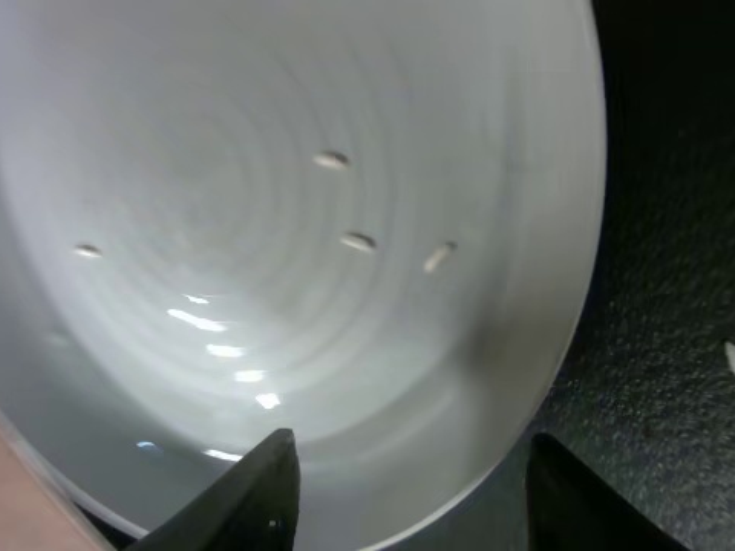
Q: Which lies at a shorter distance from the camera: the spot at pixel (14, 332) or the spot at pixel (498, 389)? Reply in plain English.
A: Between the spot at pixel (14, 332) and the spot at pixel (498, 389), the one more in the foreground is the spot at pixel (498, 389).
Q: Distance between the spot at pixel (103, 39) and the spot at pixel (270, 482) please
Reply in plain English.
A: Going straight from the spot at pixel (103, 39) to the spot at pixel (270, 482) covers 5.0 inches.
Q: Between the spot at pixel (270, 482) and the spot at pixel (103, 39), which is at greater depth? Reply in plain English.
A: Measured from the camera, the farther of the spot at pixel (270, 482) and the spot at pixel (103, 39) is the spot at pixel (103, 39).
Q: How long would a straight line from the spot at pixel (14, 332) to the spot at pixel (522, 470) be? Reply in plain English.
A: Between the spot at pixel (14, 332) and the spot at pixel (522, 470), the distance is 6.4 inches.
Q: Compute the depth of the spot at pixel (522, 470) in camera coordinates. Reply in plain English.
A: The distance between the lens and the spot at pixel (522, 470) is 4.5 inches.
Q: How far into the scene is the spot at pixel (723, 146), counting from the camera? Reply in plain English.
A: From where the picture was taken, the spot at pixel (723, 146) is about 3.3 inches away.
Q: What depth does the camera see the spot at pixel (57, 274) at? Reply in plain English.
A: The spot at pixel (57, 274) sits 6.5 inches from the camera.
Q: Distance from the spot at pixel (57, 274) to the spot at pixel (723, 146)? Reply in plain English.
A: The spot at pixel (57, 274) lies at a distance from the spot at pixel (723, 146) of about 7.2 inches.
